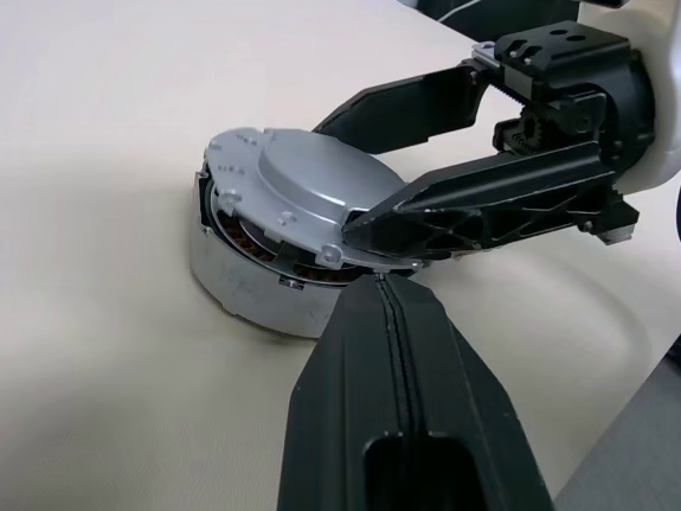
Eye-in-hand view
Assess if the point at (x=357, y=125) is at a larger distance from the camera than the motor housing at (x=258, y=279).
yes
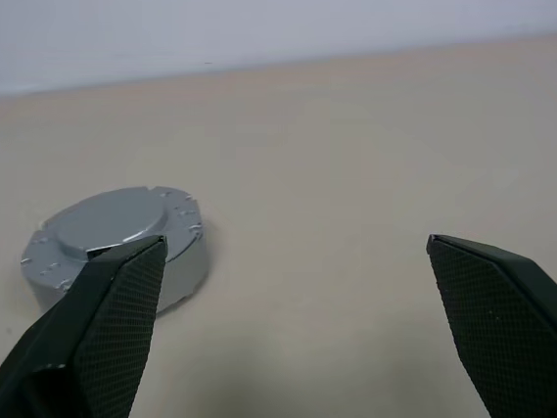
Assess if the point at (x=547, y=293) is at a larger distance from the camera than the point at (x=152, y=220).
no
